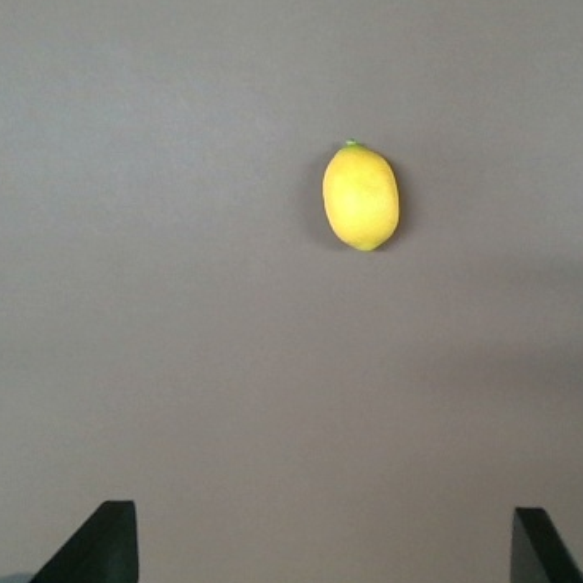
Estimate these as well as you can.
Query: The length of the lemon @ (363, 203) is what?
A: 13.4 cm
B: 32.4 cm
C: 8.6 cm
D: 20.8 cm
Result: C: 8.6 cm
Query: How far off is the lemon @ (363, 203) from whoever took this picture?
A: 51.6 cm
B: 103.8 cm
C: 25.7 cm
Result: A: 51.6 cm
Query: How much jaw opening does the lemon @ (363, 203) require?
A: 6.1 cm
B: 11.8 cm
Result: A: 6.1 cm
